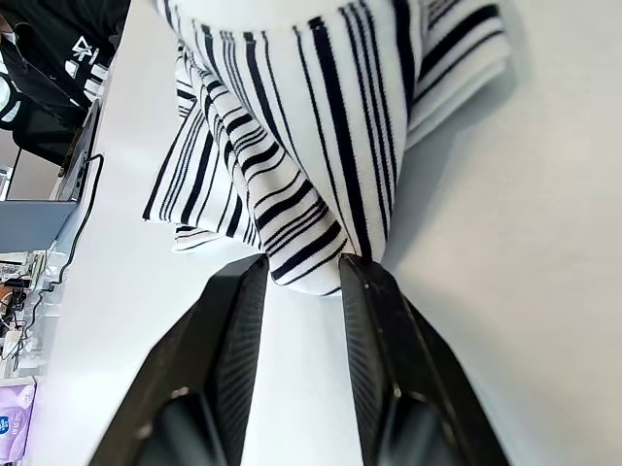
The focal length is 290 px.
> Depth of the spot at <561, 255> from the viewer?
approximately 0.070 m
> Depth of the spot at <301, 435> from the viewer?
approximately 0.105 m
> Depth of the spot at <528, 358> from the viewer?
approximately 0.071 m
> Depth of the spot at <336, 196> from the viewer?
approximately 0.093 m
